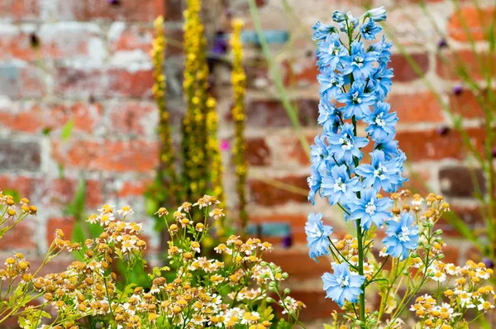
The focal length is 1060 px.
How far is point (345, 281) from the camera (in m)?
1.40
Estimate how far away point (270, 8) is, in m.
2.33
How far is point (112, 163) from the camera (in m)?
2.19
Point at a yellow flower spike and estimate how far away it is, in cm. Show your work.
Position in the image: (240, 118)
Edge pixels: (236, 19), (243, 231)
Span in pixels = sqrt((243 - 236)**2 + (231 - 19)**2) = 212 px
Actual span ~ 44.9 cm
Depth = focal length * actual span / span in pixels = 1060 * 44.9 / 212 = 224.5 cm
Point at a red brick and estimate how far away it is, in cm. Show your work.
Position in the image: (107, 154)
Edge pixels: (53, 153), (157, 156)
Span in pixels = sqrt((157 - 53)**2 + (156 - 153)**2) = 104 px
Actual span ~ 21.5 cm
Depth = focal length * actual span / span in pixels = 1060 * 21.5 / 104 = 219.1 cm
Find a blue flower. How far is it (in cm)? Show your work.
Position in the image: (317, 236)
Edge pixels: (314, 213), (319, 255)
Span in pixels = sqrt((319 - 314)**2 + (255 - 213)**2) = 42 px
Actual span ~ 5.7 cm
Depth = focal length * actual span / span in pixels = 1060 * 5.7 / 42 = 143.9 cm
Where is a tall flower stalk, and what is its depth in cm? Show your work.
Position in the image: (345, 146)
Edge pixels: (355, 17), (362, 325)
Span in pixels = sqrt((362 - 355)**2 + (325 - 17)**2) = 308 px
Actual span ~ 40.3 cm
Depth = focal length * actual span / span in pixels = 1060 * 40.3 / 308 = 138.7 cm
